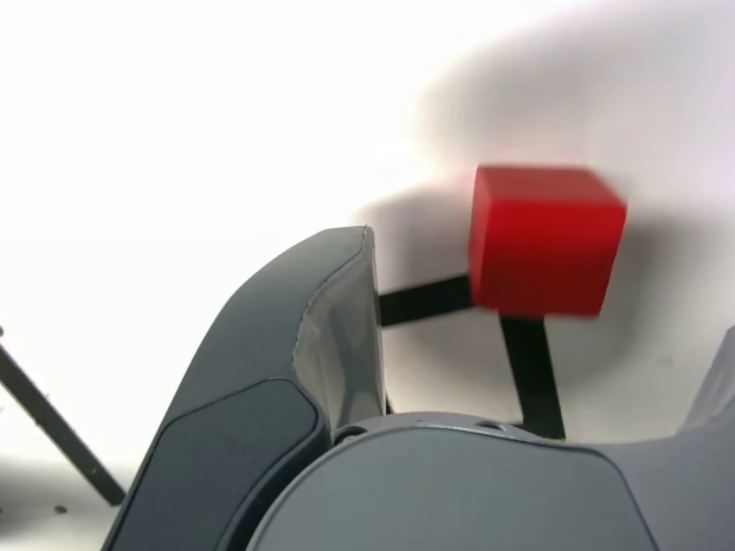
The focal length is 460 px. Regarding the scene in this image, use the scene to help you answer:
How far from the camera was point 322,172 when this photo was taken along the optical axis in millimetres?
180

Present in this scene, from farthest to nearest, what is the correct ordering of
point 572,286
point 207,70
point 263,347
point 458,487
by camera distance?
point 207,70 → point 572,286 → point 263,347 → point 458,487

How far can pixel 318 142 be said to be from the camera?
175mm

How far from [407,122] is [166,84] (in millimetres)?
91

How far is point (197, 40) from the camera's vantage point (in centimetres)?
16.2

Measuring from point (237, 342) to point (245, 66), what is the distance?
120 mm

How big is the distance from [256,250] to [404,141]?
78 mm

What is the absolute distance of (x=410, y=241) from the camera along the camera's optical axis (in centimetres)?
18.9

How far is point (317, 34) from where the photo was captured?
0.516 ft

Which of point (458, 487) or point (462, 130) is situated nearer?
point (458, 487)

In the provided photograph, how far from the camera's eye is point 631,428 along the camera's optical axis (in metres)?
0.223

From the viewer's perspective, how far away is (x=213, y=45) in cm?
16.2

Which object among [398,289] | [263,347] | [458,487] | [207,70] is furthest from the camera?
[398,289]

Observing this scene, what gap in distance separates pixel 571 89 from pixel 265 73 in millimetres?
107

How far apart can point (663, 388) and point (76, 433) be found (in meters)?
0.317

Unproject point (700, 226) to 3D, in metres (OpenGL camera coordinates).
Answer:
(0.127, 0.019, -0.174)

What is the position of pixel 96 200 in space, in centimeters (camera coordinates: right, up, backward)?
(-11.6, 3.2, -19.7)

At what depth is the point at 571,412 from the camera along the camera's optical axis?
22.2 cm

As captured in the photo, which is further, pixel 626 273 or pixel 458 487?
pixel 626 273

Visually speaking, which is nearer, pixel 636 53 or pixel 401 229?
pixel 636 53

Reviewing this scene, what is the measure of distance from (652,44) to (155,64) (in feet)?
0.562

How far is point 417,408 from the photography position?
0.761 ft

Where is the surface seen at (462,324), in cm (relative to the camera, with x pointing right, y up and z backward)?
(4.2, -2.2, -20.5)
